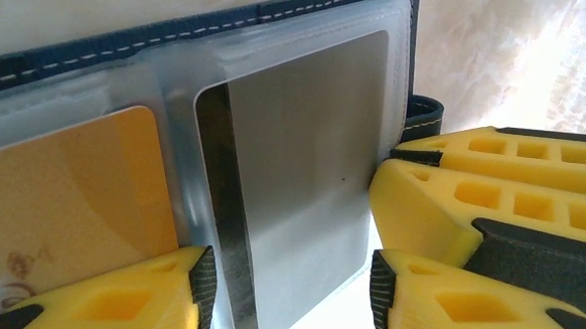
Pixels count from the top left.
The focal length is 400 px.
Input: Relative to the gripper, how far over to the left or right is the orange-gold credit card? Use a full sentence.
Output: Lining my fingers up with the orange-gold credit card takes a sideways move of 3.8 cm to the left.
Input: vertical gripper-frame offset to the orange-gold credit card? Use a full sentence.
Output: The up/down move of the end effector in its own frame that lines it up with the orange-gold credit card is 3.0 cm up.
